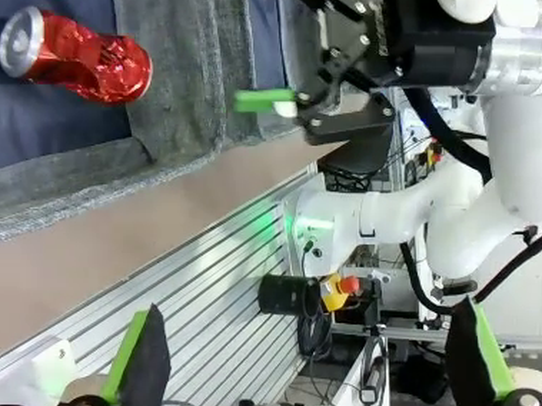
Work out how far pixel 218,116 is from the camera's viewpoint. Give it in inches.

It's about 17.9 in away.

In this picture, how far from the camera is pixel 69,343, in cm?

Approximately 56.6 cm.

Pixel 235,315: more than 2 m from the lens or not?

No

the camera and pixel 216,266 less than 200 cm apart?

Yes

